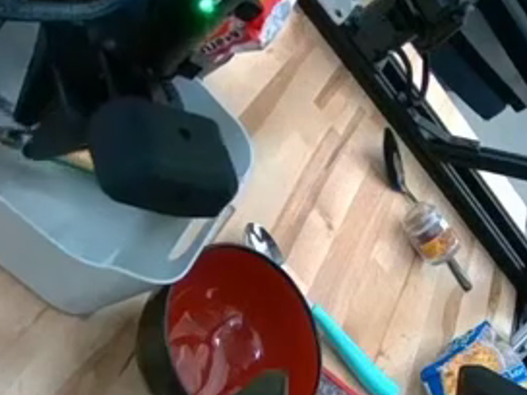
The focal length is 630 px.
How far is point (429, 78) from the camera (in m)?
0.728
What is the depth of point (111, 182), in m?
0.246
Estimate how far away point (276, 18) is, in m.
0.408
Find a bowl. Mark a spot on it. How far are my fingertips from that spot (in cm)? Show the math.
Where the fingertips would meet: pixel (375, 392), depth ~ 11.0 cm
Bowl: pixel (227, 326), depth ~ 38.6 cm
Forward = object depth - fingertip depth = 38.6 - 11.0 = 27.6 cm
Right of the fingertips ~ -6.5 cm
Down from the fingertips ~ 0.7 cm
Total distance = sqrt(forward**2 + right**2 + down**2) = sqrt(27.6**2 + (-6.5)**2 + 0.7**2) = 28.4 cm
